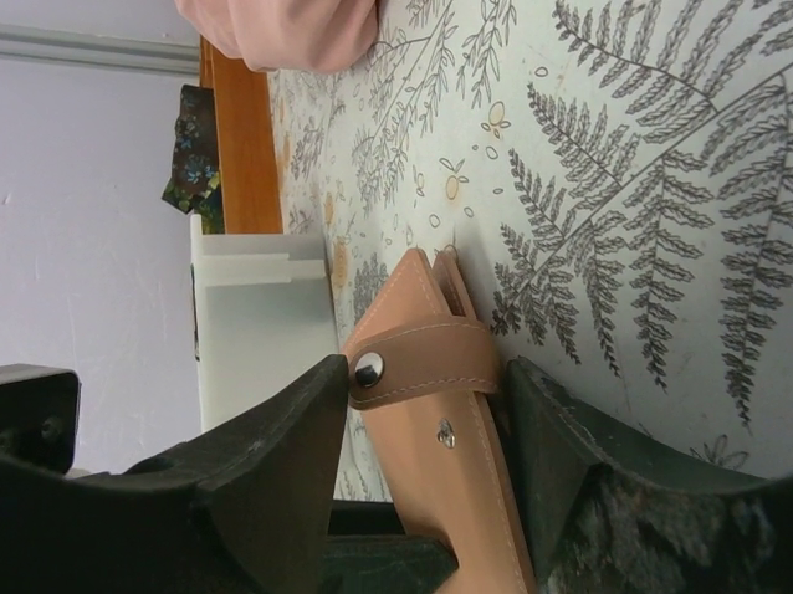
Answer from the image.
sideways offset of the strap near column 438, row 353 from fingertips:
right 0.003 m
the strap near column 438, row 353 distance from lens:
0.145 m
